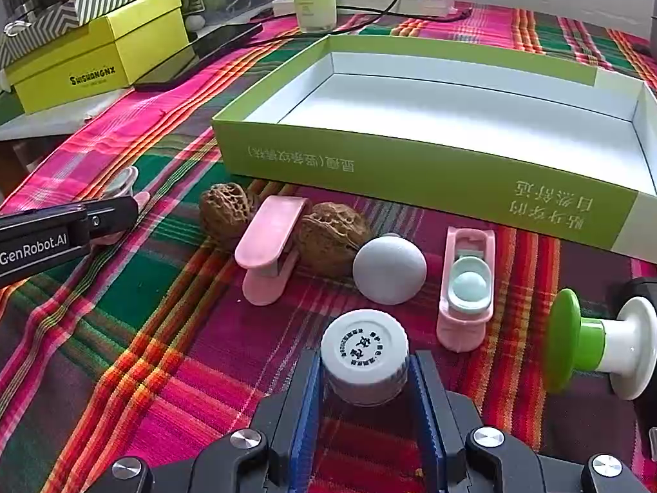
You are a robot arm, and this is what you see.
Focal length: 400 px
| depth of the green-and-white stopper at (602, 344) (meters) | 0.101 |
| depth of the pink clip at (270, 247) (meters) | 0.142 |
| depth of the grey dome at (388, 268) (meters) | 0.136 |
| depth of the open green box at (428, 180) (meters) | 0.166 |
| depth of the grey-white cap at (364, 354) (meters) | 0.115 |
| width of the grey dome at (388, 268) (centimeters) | 2.5 |
